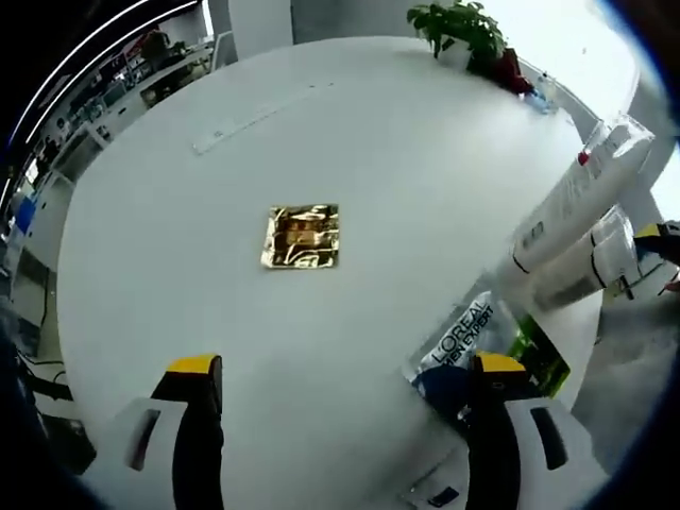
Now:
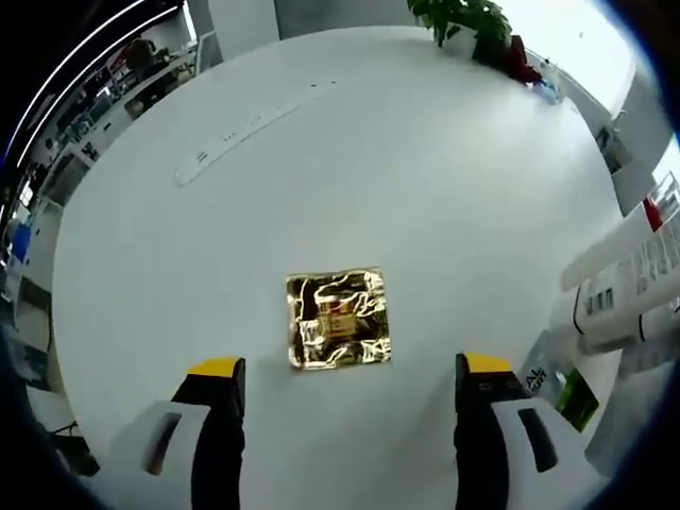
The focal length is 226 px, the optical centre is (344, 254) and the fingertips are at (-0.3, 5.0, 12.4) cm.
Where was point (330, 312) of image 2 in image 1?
[297, 228]
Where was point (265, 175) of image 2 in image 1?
[265, 147]
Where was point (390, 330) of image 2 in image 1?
[340, 244]
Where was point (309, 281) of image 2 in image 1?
[285, 209]
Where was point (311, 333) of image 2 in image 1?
[281, 242]
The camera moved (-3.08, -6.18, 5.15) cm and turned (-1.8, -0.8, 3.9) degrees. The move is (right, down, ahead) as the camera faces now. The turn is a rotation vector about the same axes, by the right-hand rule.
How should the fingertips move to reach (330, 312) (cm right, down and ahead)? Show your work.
In image 1: (297, 228)
Lens distortion: small
Corrected for the turn = (297, 228) rotated by (1.8, 0.8, -3.9) degrees = (298, 224)
Shift in y = 224 - 312 = -88 px
Pixels from centre = 224 - 254 = -30 px
Depth = (focal length * move down - pixels from centre * move ahead) / shift = (226 * (-6.18) - (-30) * 5.15) / (-88) = (-1396.68 - (-154.5)) / (-88) = -1242.18 / (-88) = 14.1 cm
Right of the camera = (x - centre x) * depth / focal length = (330 - 344) * 14.1 / 226 = -0.9 cm
Down from the camera = (y - centre y) * depth / focal length = (312 - 254) * 14.1 / 226 = 3.6 cm
Offset = (right, down, depth) - fingertips = (-0.9, 3.6, 14.1) - (-0.3, 5.0, 12.4) = (-0.6, -1.4, 1.7) cm
Between the fingers? no
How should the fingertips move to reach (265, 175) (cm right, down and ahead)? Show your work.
In image 1: (265, 147)
Lens distortion: too large to triangulate
Depth by eye: about 19.4 cm
Right of the camera: about -7.5 cm
Down from the camera: about -7.4 cm
Offset = (right, down, depth) - fingertips = (-7.5, -7.4, 19.4) - (-0.3, 5.0, 12.4) = (-7.2, -12.4, 7.0) cm
Between the fingers? no
